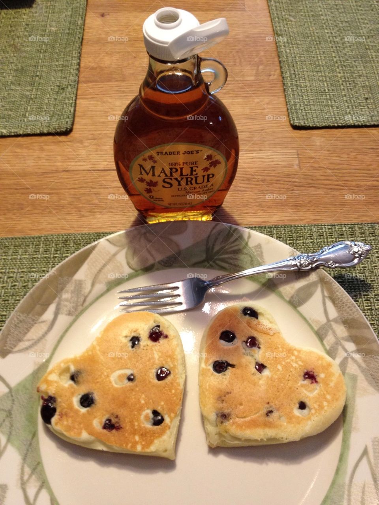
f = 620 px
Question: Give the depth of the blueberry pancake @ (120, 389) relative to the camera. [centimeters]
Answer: 43.3 centimeters

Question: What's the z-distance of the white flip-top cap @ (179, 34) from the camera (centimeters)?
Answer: 37.9 centimeters

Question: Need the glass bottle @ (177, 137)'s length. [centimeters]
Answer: 14.8 centimeters

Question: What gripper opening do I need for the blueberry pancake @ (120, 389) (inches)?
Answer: 4.2 inches

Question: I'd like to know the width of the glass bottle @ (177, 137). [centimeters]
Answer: 8.7 centimeters

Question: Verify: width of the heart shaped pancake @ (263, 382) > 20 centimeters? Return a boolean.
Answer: false

